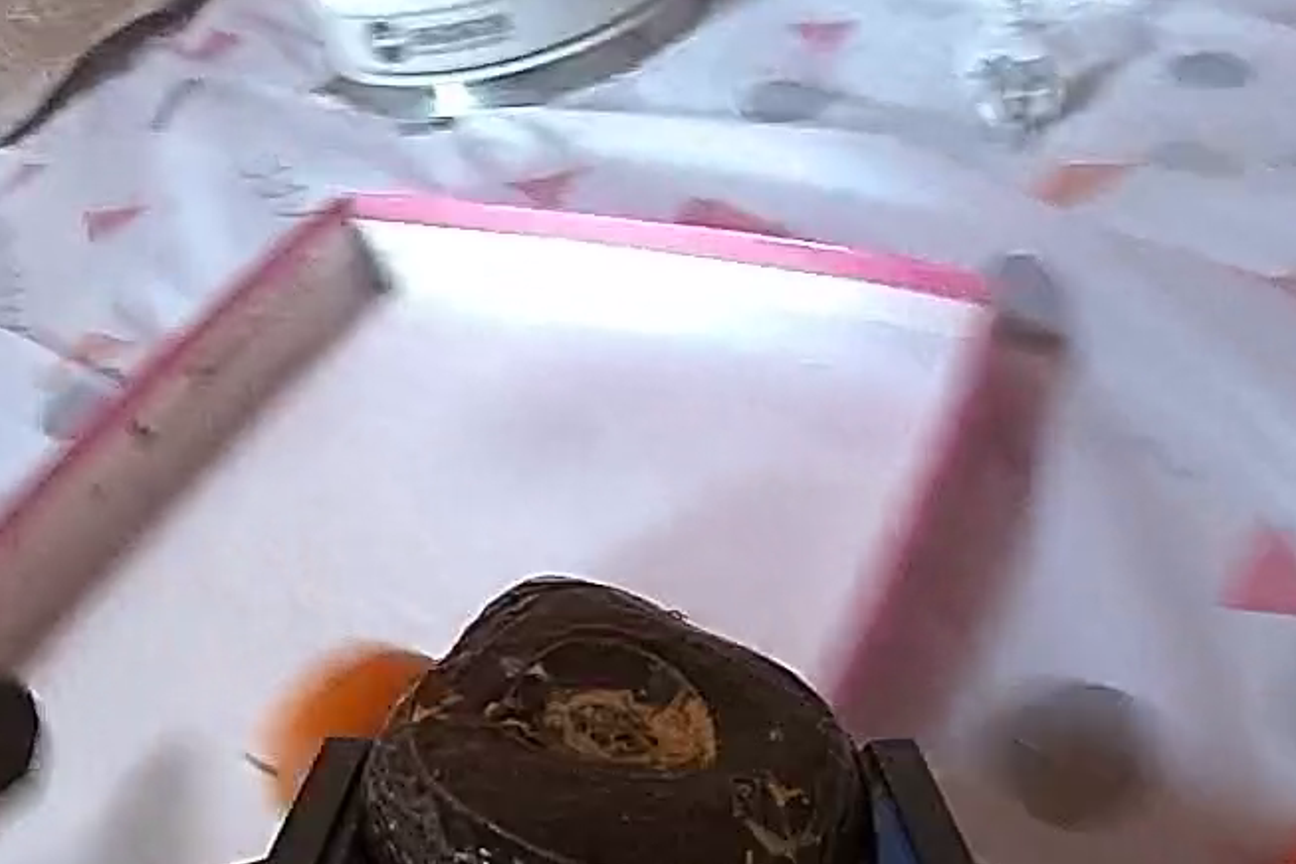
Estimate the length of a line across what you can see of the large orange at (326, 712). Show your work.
Real size ≈ 3.1 cm
Endpoints: (259, 762), (412, 651)
Size in pixels = sqrt((412 - 259)^2 + (762 - 651)^2) = 189 px
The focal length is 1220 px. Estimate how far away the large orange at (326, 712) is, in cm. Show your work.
Distance = focal length * real size / size in pixels = 1220 * 3.1 / 189 = 20.0 cm
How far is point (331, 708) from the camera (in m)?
0.19
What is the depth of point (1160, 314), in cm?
25.8
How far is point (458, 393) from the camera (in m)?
0.30
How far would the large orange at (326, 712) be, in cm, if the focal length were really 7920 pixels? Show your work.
Distance = focal length * real size / size in pixels = 7920 * 3.1 / 189 = 129.9 cm
